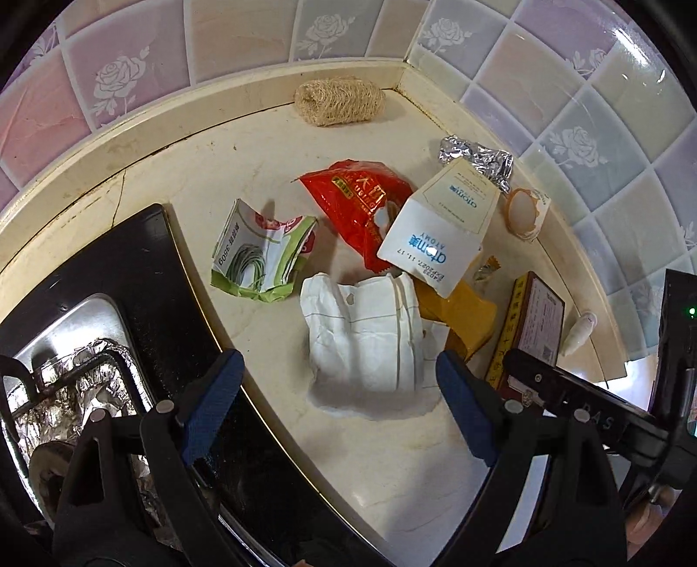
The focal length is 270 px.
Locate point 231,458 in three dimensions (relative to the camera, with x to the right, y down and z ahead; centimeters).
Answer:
(-6.4, 10.5, 12.0)

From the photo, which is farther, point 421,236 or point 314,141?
point 314,141

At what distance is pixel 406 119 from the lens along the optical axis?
0.863 feet

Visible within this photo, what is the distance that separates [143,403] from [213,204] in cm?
14.3

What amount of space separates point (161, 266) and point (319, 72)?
231 millimetres

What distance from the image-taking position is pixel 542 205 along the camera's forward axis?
0.195 m

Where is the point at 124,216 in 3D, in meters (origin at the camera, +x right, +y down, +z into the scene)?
(-0.170, -0.047, 0.157)

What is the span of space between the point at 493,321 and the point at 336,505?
6.18 inches

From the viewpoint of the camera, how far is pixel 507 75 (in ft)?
0.595

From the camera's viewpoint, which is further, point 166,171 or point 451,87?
point 451,87

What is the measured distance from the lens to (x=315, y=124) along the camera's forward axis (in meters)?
0.223

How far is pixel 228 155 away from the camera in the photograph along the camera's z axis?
0.194m

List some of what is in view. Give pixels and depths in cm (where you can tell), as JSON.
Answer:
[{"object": "tiled wall", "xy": [244, 31]}, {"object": "white-yellow carton", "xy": [440, 235], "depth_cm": 13.7}, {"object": "loofah scrubber", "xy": [340, 102], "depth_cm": 20.2}, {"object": "red bag", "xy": [361, 204], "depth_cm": 16.6}, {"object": "yellow pouch", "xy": [466, 314], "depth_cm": 15.2}, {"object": "foil-lined burner", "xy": [73, 392]}]

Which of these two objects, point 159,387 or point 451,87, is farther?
point 451,87

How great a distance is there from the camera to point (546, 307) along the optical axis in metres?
0.179

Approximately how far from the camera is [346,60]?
227 mm

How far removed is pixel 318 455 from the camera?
137mm

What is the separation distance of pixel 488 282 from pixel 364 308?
0.448 ft
